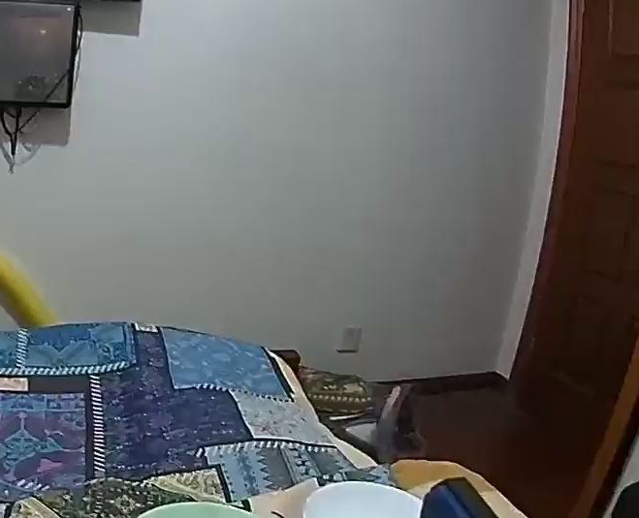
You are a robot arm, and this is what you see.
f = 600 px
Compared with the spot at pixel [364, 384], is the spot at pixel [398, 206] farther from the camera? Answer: Yes.
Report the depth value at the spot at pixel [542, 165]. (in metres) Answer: 2.38 metres.
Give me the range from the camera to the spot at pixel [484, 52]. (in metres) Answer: 2.12 metres.
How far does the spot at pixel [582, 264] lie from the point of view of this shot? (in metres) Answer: 2.16 metres.
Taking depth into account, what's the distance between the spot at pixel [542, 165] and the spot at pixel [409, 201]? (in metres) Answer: 0.71 metres.
